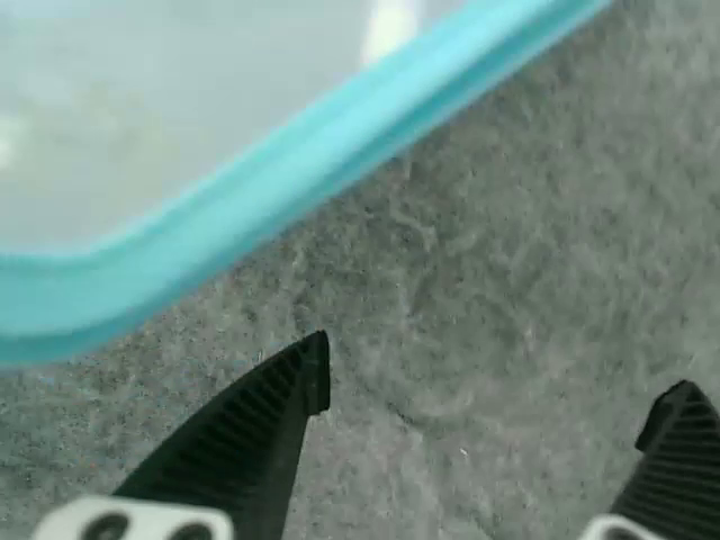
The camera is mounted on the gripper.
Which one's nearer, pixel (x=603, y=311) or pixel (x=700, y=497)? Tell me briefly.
Between pixel (x=603, y=311) and pixel (x=700, y=497), the one more in the foreground is pixel (x=700, y=497).
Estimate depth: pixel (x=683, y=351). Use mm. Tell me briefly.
In this image, the depth of pixel (x=683, y=351) is roughly 217mm.
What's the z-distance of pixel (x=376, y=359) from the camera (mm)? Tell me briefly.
The camera is separated from pixel (x=376, y=359) by 213mm.
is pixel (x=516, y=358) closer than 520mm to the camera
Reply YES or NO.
YES
